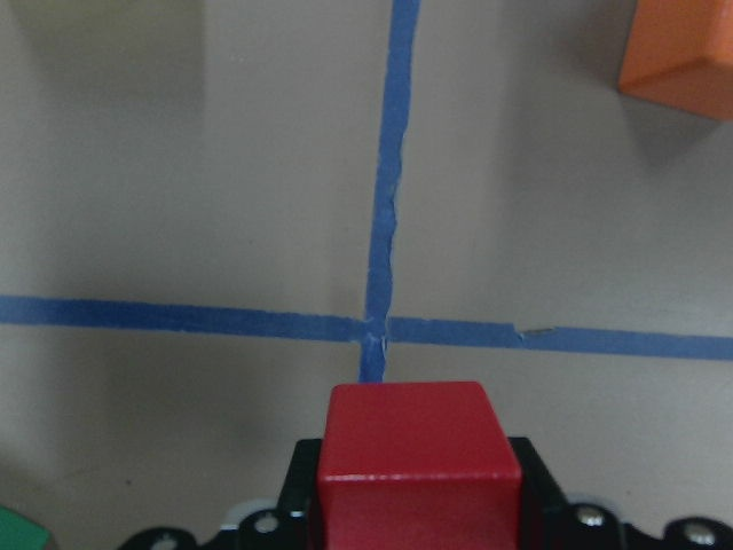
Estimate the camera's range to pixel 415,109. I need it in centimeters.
19.2cm

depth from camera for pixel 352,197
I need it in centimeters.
19.4cm

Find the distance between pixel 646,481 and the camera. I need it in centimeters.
22.3cm

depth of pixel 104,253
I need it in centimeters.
18.7cm

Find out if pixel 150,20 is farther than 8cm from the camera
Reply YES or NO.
YES

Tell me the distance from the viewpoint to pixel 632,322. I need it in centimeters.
21.3cm

